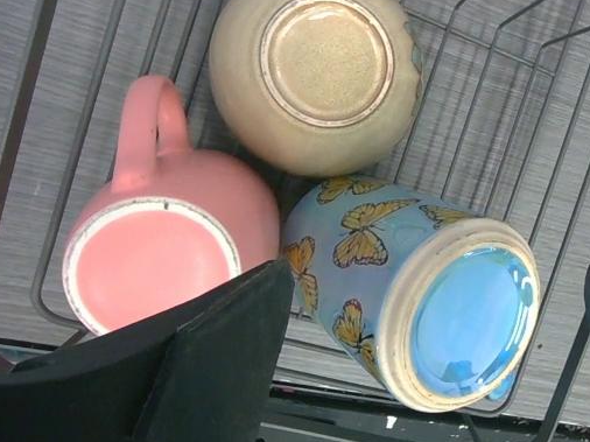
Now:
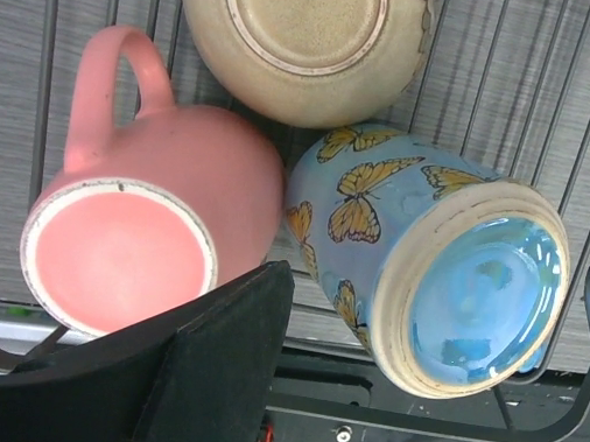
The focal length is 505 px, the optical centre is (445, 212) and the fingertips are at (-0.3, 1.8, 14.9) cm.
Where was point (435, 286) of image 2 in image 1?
[433, 303]
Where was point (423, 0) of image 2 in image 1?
[418, 73]
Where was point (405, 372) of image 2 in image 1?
[403, 380]
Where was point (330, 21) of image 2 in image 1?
[344, 84]
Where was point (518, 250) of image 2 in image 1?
[500, 277]
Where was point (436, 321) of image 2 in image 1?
[432, 335]
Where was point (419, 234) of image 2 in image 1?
[423, 256]
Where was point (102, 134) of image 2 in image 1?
[148, 161]
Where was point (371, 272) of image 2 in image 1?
[378, 290]
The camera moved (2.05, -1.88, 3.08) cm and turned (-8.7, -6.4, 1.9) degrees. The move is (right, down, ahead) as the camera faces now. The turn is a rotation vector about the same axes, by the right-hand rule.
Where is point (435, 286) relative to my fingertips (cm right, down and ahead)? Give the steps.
Match in image 1: (433, 303)
Lens distortion: small
Corrected for the turn = (433, 303) rotated by (8.7, 6.4, -1.9) degrees = (491, 225)
Parallax in y = 225 - 286 = -61 px
Pixels from centre = 225 - 212 = 13 px
Depth = (focal length · move down - pixels from centre · move ahead) / parallax = (505 · (-1.88) - 13 · 3.08) / (-61) = (-949.4 - 40.04) / (-61) = -989.44 / (-61) = 16.2 cm
Right of the camera = (x - centre x) · depth / focal length = (435 - 445) · 16.2 / 505 = -0.3 cm
Down from the camera = (y - centre y) · depth / focal length = (286 - 212) · 16.2 / 505 = 2.4 cm
Offset = (right, down, depth) - fingertips = (-0.3, 2.4, 16.2) - (-0.3, 1.8, 14.9) = (0.0, 0.6, 1.3) cm
Is that point where the fingertips would close? maybe
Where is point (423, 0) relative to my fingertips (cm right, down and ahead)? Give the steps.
Match in image 1: (418, 73)
Lens distortion: small
Corrected for the turn = (418, 73) rotated by (8.7, 6.4, -1.9) degrees = (468, -14)
Parallax in x = 468 - 423 = 45 px
Pixels from centre = 468 - 445 = 23 px
Depth = (focal length · move right - pixels from centre · move ahead) / parallax = (505 · 2.05 - 23 · 3.08) / 45 = (1035.25 - 70.84) / 45 = 964.41 / 45 = 21.4 cm
Right of the camera = (x - centre x) · depth / focal length = (423 - 445) · 21.4 / 505 = -0.9 cm
Down from the camera = (y - centre y) · depth / focal length = (0 - 212) · 21.4 / 505 = -9.0 cm
Offset = (right, down, depth) - fingertips = (-0.9, -9.0, 21.4) - (-0.3, 1.8, 14.9) = (-0.6, -10.8, 6.5) cm
Is that point where the fingertips would close? no
